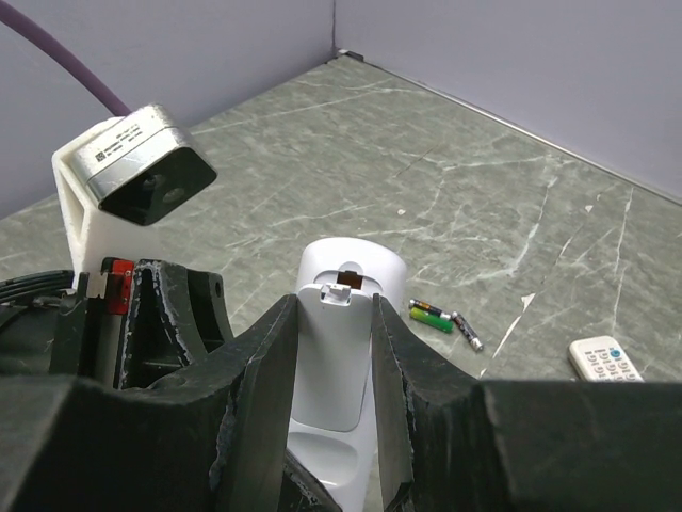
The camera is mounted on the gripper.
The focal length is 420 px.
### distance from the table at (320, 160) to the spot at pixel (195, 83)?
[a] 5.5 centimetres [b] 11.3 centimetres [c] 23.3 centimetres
[c]

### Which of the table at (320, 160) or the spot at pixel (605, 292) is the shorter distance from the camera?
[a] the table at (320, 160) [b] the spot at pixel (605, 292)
[b]

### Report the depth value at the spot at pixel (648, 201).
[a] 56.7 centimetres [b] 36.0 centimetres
[a]

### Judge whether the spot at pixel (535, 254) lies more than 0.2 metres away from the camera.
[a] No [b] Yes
[b]

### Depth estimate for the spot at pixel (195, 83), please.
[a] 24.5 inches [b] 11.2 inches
[a]

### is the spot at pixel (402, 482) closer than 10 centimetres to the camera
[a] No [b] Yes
[b]

